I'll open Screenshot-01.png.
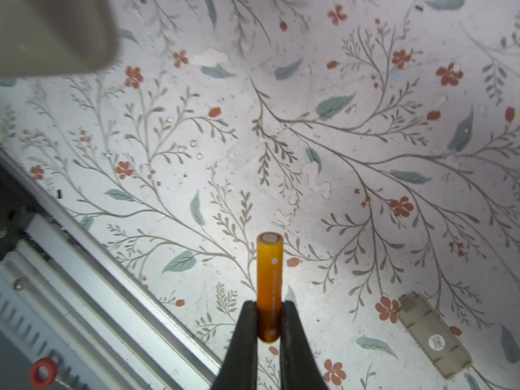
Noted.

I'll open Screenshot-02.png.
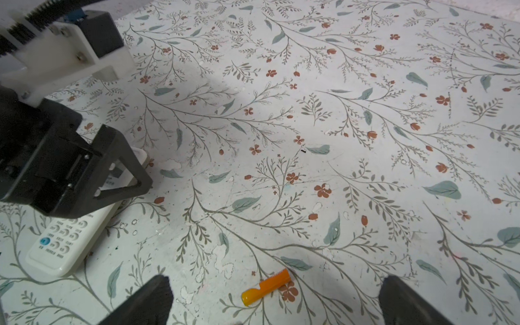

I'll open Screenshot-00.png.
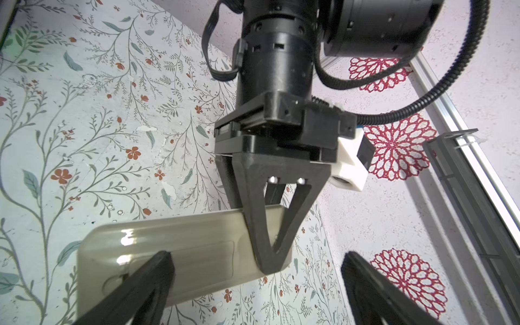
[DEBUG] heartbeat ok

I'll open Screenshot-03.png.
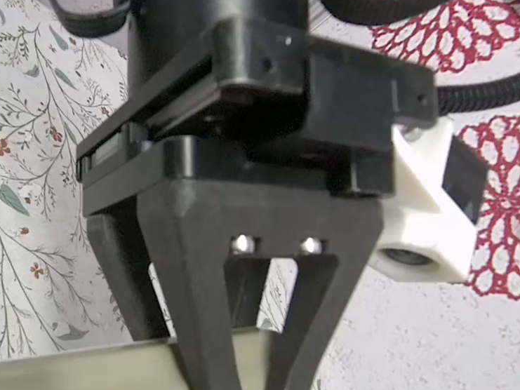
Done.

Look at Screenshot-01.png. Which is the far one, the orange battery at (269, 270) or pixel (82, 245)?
pixel (82, 245)

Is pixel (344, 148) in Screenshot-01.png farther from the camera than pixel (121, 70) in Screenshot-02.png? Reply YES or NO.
NO.

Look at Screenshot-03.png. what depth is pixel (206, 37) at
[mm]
112

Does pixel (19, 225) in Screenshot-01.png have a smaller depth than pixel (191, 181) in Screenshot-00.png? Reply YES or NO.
YES.

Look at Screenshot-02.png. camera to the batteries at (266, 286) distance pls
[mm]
184

